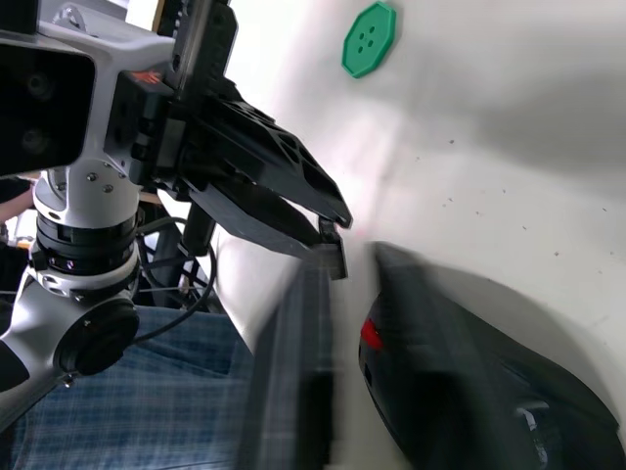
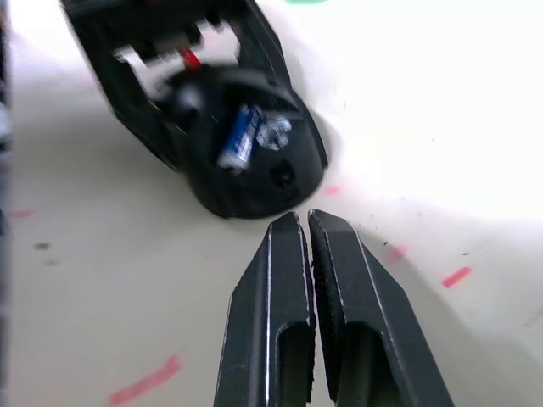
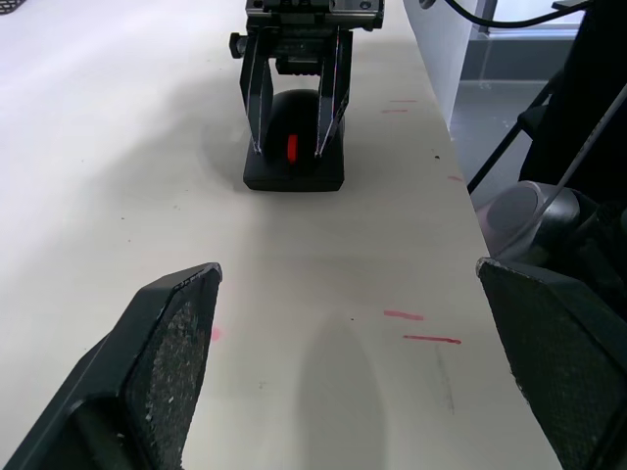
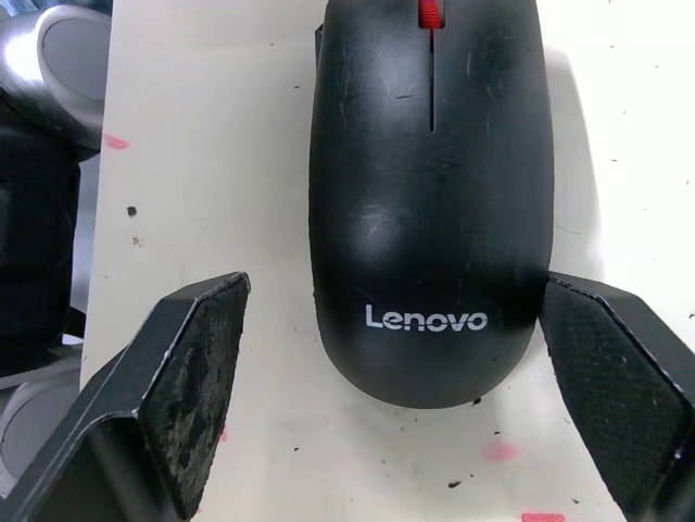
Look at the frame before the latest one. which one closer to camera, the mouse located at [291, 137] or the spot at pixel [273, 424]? the spot at pixel [273, 424]
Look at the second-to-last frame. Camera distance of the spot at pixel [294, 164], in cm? approx. 22.7 centimeters
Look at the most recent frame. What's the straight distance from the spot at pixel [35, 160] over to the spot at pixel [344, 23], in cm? approx. 27.8 centimeters
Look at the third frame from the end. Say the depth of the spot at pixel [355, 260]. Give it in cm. approx. 6.9 centimeters
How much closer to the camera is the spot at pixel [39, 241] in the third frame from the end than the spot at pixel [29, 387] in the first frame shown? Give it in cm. 13.1 centimeters
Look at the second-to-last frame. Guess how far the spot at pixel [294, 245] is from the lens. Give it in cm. approx. 20.6 centimeters
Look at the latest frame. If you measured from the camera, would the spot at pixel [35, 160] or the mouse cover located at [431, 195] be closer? the mouse cover located at [431, 195]
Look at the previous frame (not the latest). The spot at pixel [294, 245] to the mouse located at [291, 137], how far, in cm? approx. 6.5 centimeters
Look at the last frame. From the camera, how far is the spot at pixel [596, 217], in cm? approx. 12.9 centimeters
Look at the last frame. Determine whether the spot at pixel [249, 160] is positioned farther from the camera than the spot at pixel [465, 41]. yes
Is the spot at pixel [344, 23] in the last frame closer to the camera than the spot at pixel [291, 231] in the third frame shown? yes
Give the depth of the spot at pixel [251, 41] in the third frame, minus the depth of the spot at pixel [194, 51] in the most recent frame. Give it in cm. 7.5 centimeters
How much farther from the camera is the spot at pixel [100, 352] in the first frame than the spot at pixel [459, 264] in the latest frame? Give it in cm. 19.2 centimeters
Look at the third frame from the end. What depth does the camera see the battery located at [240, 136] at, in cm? approx. 13.5 centimeters
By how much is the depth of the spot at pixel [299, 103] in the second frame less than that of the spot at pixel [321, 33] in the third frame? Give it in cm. 7.7 centimeters
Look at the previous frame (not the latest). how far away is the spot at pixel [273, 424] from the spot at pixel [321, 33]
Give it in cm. approx. 20.6 centimeters
